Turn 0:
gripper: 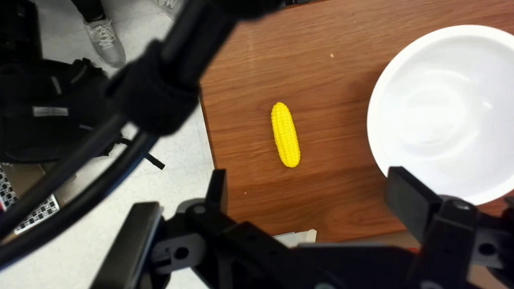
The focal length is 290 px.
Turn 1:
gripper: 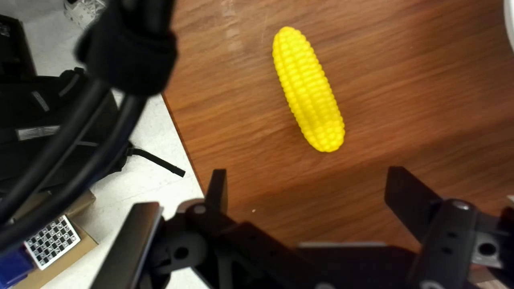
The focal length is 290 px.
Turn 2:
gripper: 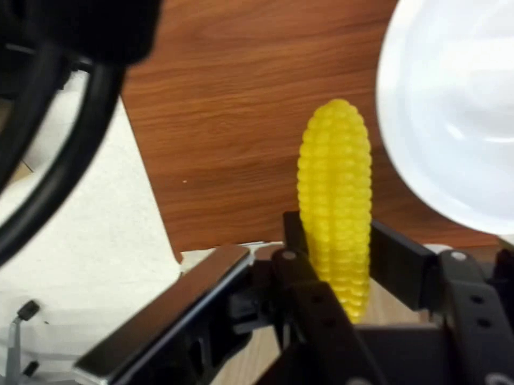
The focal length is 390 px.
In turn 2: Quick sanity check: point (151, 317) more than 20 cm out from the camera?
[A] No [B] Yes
A
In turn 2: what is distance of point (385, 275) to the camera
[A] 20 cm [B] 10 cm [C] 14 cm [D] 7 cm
C
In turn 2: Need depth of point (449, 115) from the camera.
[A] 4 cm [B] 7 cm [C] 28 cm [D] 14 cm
C
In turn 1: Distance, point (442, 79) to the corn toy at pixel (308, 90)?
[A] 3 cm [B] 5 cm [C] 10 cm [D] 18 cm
C
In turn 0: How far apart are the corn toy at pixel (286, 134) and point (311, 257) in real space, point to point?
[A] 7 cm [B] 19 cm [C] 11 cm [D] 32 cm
D
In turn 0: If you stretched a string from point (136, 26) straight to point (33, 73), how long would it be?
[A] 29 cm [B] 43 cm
B
